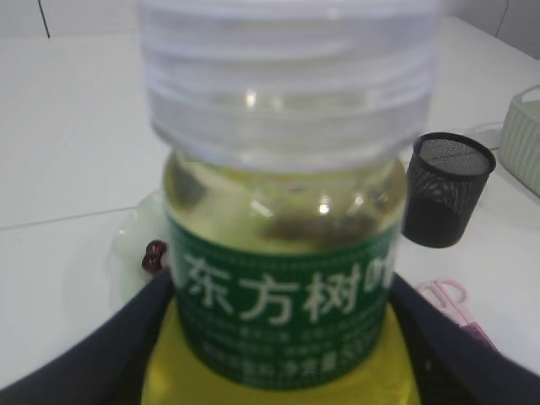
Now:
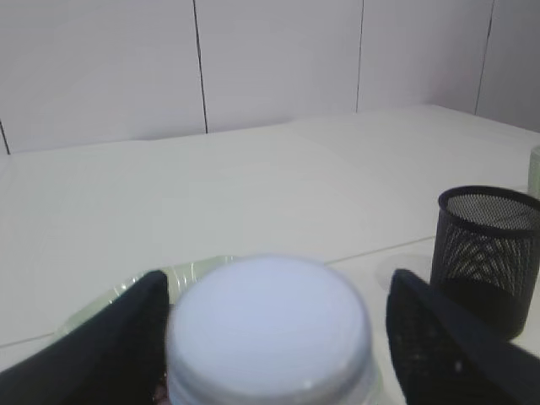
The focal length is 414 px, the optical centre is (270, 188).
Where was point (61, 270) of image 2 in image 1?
[115, 161]
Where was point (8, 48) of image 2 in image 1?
out of view
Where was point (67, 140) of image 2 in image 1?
[100, 29]
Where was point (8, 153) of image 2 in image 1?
[48, 38]
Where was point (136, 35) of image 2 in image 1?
out of view
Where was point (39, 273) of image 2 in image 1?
[99, 162]
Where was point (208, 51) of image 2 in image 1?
out of view
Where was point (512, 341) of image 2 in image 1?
[447, 249]
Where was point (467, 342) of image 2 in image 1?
on the gripper
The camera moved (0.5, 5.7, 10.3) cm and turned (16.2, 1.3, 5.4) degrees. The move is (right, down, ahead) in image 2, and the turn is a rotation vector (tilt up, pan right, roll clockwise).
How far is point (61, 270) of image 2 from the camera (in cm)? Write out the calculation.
Match in image 1: (115, 161)
Lens distortion: small
Without the rotation = (115, 161) rotated by (-16.2, -1.3, -5.4) degrees = (103, 296)
Shift in x = 103 - 61 = 42 px
Pixels from centre = 103 - 270 = -167 px
Depth = (focal length * move right - pixels from centre * move ahead) / shift = (414 * 0.5 - (-167) * 10.3) / 42 = (207 - (-1720.1)) / 42 = 1927.1 / 42 = 45.9 cm
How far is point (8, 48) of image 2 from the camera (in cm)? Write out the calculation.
Match in image 1: out of view, so can't triangulate
Depth by eye: about 75.9 cm
